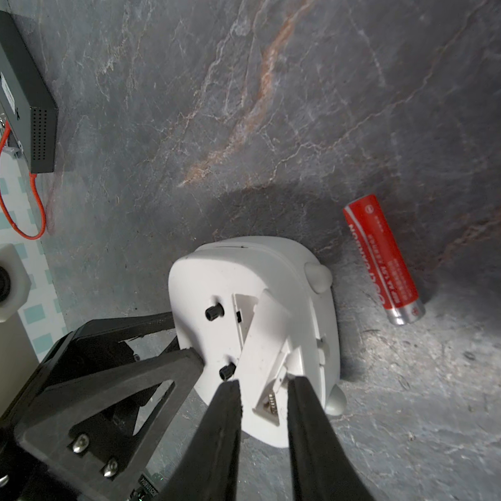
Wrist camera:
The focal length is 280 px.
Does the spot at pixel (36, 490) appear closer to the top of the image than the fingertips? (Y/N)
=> N.
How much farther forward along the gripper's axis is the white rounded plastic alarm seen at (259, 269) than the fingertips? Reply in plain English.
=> In the pointing direction, the distance still to close between the jaws and the white rounded plastic alarm seen at (259, 269) is 4.1 cm.
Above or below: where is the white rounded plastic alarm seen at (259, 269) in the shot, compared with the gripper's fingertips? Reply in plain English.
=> In the shot, the white rounded plastic alarm seen at (259, 269) is above the gripper's fingertips.
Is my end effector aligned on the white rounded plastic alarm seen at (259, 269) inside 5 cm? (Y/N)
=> Y.
